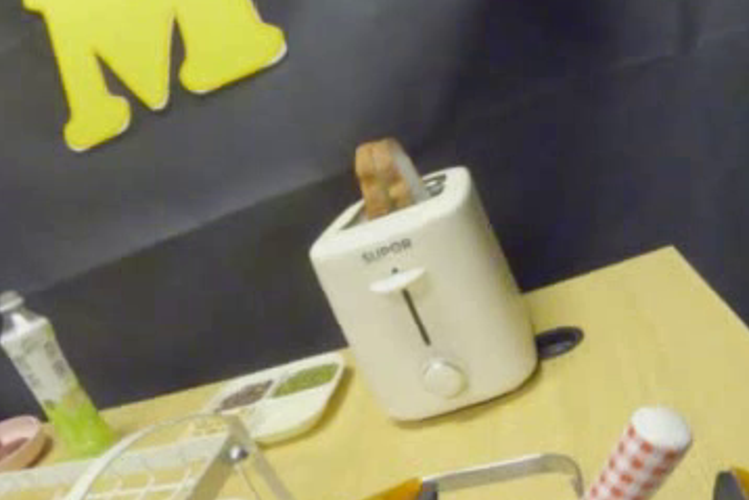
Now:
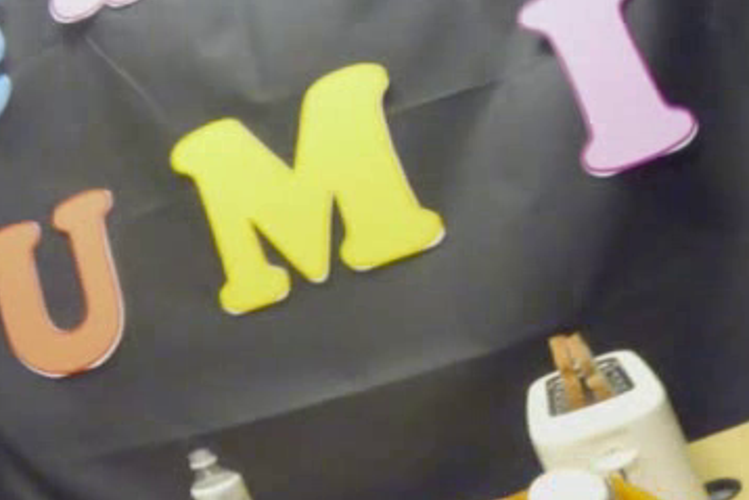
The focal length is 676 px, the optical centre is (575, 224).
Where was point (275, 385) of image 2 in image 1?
[116, 229]
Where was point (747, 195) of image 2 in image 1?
[631, 13]
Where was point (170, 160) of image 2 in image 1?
out of view
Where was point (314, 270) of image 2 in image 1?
[154, 97]
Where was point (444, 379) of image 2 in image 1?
[280, 210]
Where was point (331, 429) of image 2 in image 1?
[169, 276]
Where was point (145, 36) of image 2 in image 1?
out of view
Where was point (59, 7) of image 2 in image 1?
out of view
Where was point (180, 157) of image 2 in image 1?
out of view
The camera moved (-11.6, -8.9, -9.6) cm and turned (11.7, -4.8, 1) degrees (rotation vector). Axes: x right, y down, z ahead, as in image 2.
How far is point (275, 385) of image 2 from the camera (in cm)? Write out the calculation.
In image 1: (116, 229)
Lens distortion: too large to triangulate
Estimated depth ≈ 85.8 cm
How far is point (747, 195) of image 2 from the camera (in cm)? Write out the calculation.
In image 1: (631, 13)
Lens distortion: too large to triangulate
Estimated depth ≈ 92.8 cm
